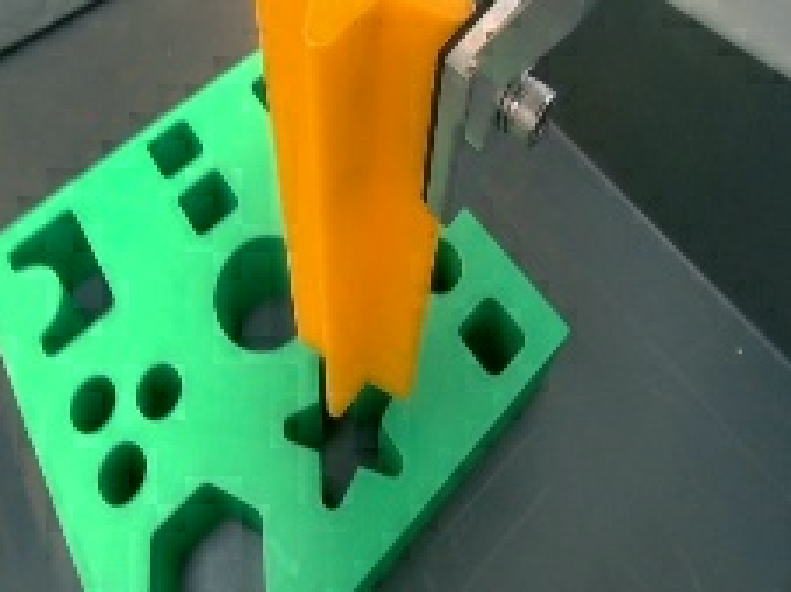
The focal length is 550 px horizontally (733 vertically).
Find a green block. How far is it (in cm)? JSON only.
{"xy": [120, 303], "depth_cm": 28.4}
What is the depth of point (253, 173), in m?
0.320
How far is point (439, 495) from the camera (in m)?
0.256
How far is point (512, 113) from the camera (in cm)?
11.0
